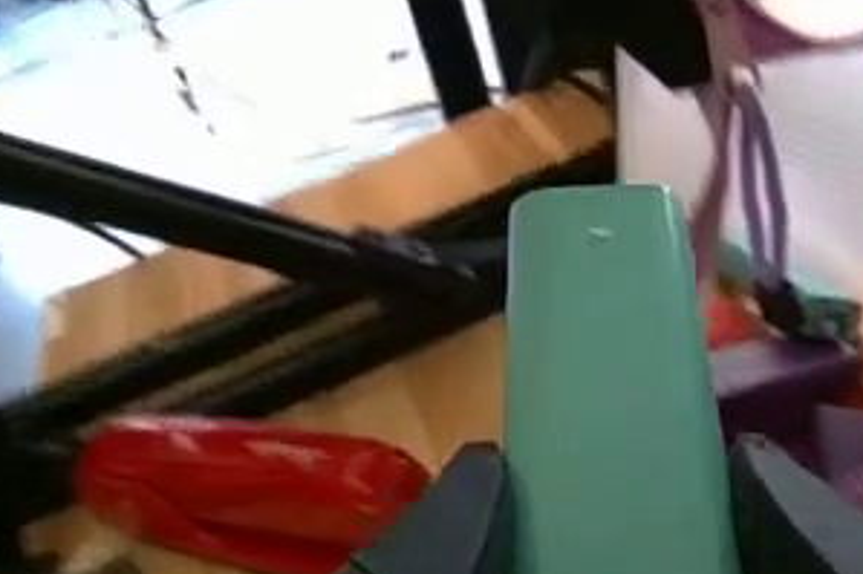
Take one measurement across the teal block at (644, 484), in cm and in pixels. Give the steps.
Actual size ~ 2.3 cm
Edges: (512, 484), (728, 484)
Size in pixels = 728 - 512 = 216 px
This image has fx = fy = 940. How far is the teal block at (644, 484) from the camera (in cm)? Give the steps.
Depth = focal length * actual size / size in pixels = 940 * 2.3 / 216 = 10.0 cm
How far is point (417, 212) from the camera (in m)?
0.54
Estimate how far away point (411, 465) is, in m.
0.33
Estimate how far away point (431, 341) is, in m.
0.45
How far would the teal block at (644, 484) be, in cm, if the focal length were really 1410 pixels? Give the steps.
Depth = focal length * actual size / size in pixels = 1410 * 2.3 / 216 = 15.0 cm
